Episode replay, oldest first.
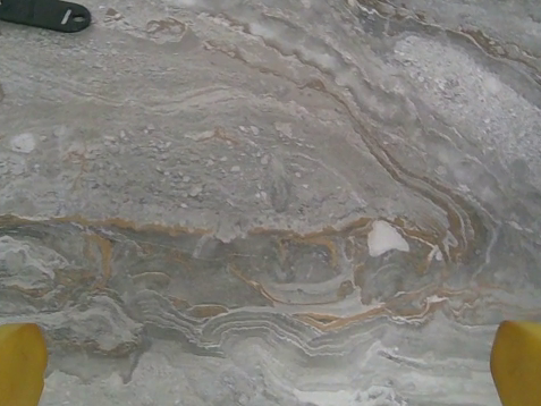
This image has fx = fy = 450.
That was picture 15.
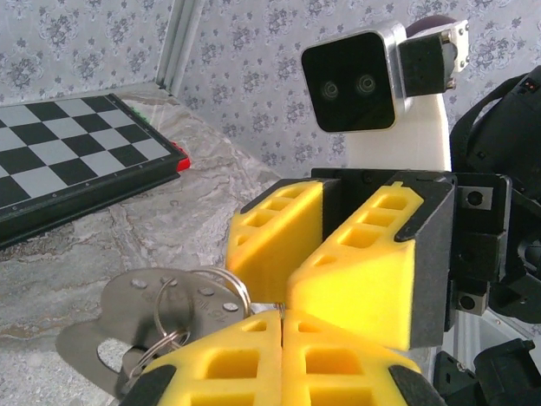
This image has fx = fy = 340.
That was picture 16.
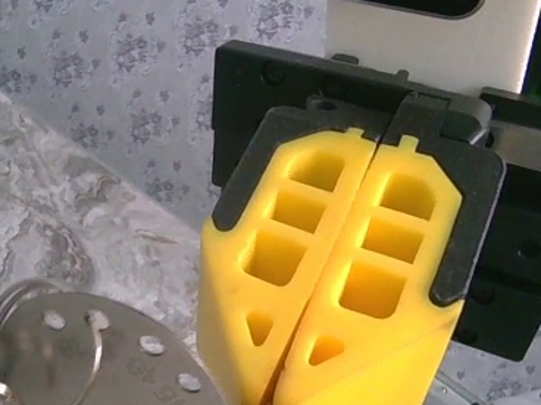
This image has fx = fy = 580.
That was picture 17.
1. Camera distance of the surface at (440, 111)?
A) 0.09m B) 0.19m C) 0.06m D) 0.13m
D) 0.13m
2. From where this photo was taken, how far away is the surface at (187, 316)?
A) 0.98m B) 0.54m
B) 0.54m
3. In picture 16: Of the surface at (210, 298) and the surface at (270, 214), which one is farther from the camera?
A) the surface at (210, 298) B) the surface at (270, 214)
B) the surface at (270, 214)
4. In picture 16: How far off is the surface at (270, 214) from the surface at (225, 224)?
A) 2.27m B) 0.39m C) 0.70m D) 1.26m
B) 0.39m
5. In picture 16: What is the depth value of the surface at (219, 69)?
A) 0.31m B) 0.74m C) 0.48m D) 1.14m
B) 0.74m
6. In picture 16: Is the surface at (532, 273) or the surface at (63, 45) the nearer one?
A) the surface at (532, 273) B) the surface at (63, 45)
A) the surface at (532, 273)
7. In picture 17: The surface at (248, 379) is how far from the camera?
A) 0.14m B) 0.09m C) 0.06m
B) 0.09m
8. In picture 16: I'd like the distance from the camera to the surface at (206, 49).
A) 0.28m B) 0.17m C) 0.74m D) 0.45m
C) 0.74m
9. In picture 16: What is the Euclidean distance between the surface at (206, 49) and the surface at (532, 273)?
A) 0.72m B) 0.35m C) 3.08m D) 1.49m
A) 0.72m
